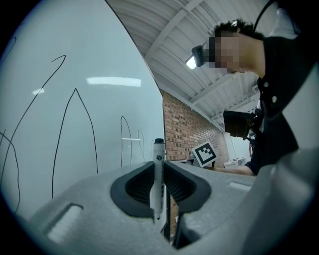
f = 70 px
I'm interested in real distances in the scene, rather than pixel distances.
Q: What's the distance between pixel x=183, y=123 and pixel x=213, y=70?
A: About 1.55 m
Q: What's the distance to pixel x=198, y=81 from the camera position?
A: About 1.67 m
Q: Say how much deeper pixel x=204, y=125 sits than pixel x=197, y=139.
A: About 0.53 m
